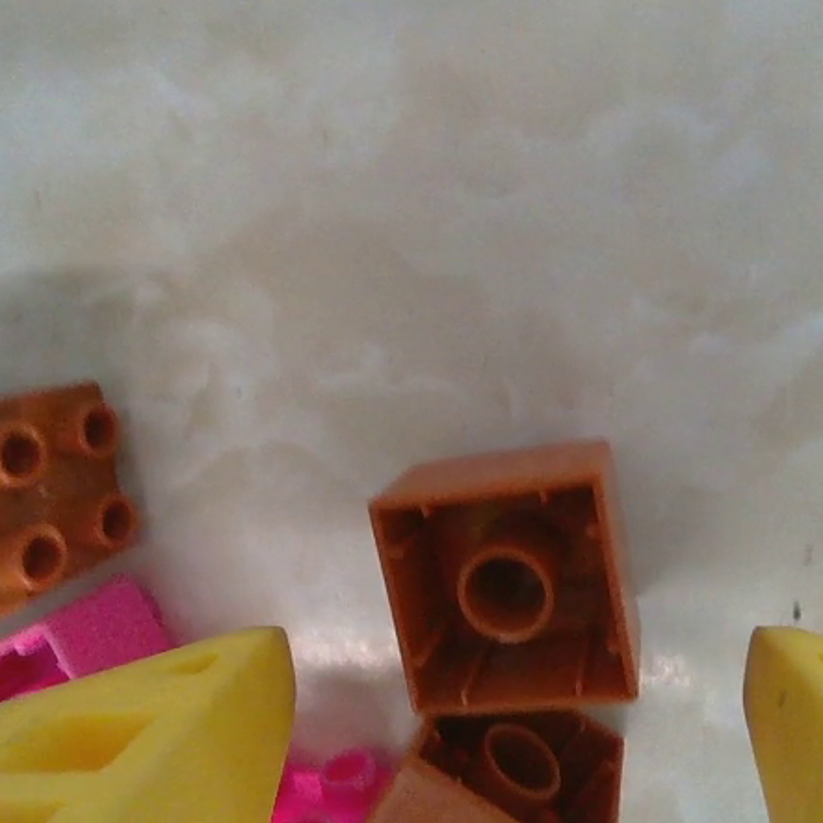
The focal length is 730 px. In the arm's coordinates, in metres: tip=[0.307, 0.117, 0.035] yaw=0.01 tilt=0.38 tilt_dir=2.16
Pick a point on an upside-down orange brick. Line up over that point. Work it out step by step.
Upside-down orange brick: pixel (508, 578)
Spot straight below the gripper: (534, 629)
Error right in the picture ≈ -0.006 m
Error up in the picture ≈ 0.004 m
Picture right, in the arm's axes = (cos(yaw), sin(yaw)) = (cos(0.01), sin(0.01)) = (1.000, 0.010)
Picture up, in the arm's axes = (-sin(yaw), cos(yaw)) = (-0.010, 1.000)
Move = error right × picture right + error up × picture up = -0.006 × (1.000, 0.010) + 0.004 × (-0.010, 1.000) = (-0.006, 0.004) m
New position = tip + move = (0.307, 0.117) + (-0.006, 0.004) = (0.301, 0.121) m
Distance to move = √((-0.006)² + 0.004²) = 0.007 m
Already lined up (within 0.02 m)? 0.007 < 0.02, so yes
